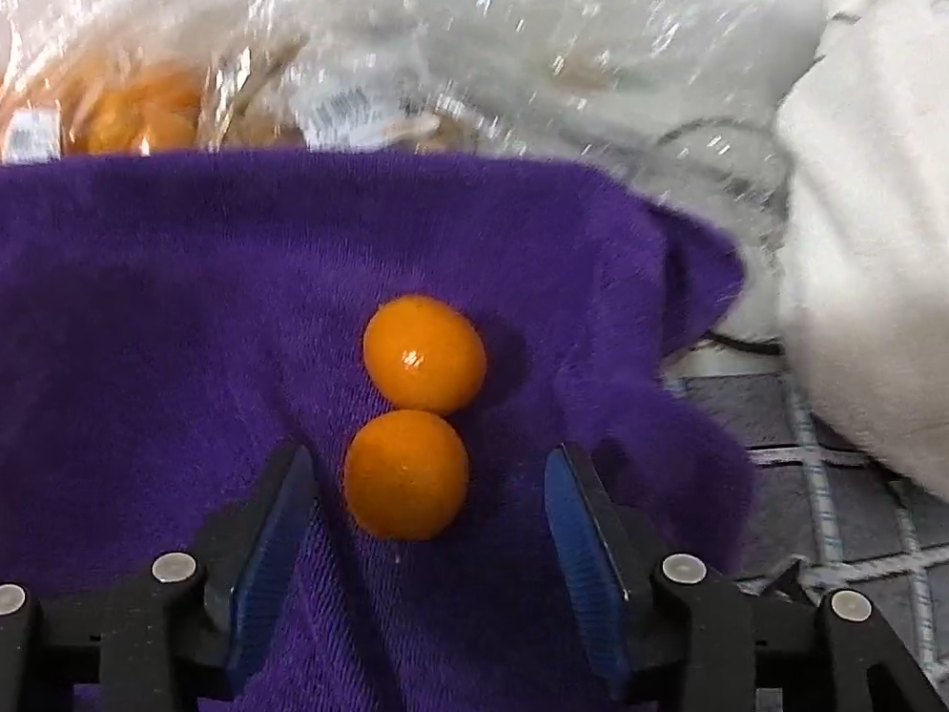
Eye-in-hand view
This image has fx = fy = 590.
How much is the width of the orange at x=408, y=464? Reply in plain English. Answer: Somewhere near 3.0 centimeters.
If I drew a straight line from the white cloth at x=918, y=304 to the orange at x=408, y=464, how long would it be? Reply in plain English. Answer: It comes to 14.9 centimeters.
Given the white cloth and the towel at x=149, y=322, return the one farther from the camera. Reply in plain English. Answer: The towel, by depth.
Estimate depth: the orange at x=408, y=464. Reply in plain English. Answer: It's 13.4 centimeters away.
